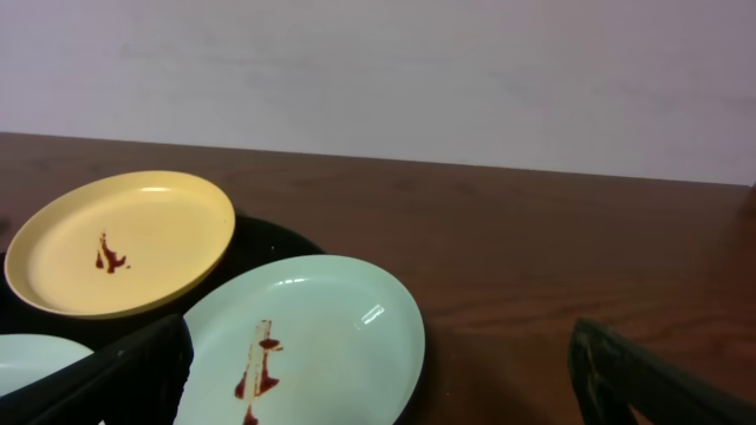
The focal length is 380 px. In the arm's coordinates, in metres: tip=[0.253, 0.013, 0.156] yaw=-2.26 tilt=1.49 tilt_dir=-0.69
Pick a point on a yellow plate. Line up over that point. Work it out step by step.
Yellow plate: at (124, 242)
Where the gripper would land: below the image
Error right in the image ≈ -0.238 m
Error up in the image ≈ 0.233 m
Image right, in the arm's axes = (cos(yaw), sin(yaw)) = (cos(-2.26), sin(-2.26)) = (-0.636, -0.772)
Image up, in the arm's axes = (-sin(yaw), cos(yaw)) = (0.772, -0.636)
Move = error right × image right + error up × image up = -0.238 × (-0.636, -0.772) + 0.233 × (0.772, -0.636) = (0.331, 0.036) m
Target = tip + move = (0.253, 0.013) + (0.331, 0.036) = (0.584, 0.049) m
Length of the move = √(0.331² + 0.036²) = 0.333 m
Already lined up (within 0.02 m)? 0.333 ≥ 0.02, so no
